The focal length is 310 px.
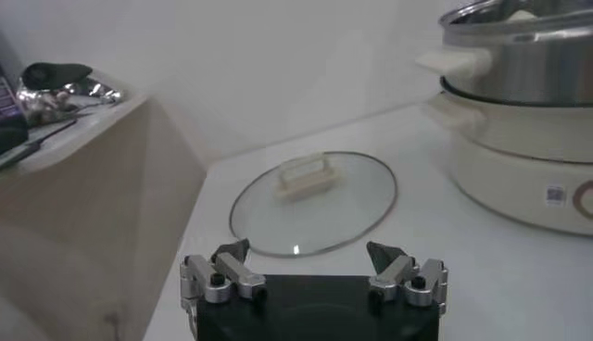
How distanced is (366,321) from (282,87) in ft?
2.035

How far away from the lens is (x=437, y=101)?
370 millimetres

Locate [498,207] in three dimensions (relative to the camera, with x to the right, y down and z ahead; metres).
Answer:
(0.236, 0.042, 0.356)

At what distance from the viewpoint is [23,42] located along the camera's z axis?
609 mm

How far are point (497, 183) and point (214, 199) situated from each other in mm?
462

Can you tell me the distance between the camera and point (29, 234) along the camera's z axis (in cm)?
81.8

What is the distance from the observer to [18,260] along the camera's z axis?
0.854m

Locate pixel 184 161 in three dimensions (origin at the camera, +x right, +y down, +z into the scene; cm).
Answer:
(-28.1, -2.5, 75.7)

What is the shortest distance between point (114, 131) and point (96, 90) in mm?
126

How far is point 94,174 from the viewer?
0.751 m

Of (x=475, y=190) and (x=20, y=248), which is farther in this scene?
(x=20, y=248)

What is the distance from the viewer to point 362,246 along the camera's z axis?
38.4 centimetres

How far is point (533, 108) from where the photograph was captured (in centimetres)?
26.8

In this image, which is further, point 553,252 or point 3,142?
point 3,142

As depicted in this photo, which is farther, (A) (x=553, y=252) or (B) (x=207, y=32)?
(B) (x=207, y=32)

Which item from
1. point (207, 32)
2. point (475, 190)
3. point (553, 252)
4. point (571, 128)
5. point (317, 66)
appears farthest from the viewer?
point (317, 66)

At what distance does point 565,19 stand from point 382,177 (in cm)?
30.5

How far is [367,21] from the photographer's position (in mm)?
636

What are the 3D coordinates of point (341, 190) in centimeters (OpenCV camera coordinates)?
(7.1, 3.0, 49.9)

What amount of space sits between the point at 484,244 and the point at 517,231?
0.136 feet

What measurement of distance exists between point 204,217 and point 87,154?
40.2cm

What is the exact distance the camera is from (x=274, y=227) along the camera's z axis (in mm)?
462

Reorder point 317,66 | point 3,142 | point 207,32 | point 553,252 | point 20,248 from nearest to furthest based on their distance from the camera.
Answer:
point 553,252 → point 3,142 → point 207,32 → point 317,66 → point 20,248
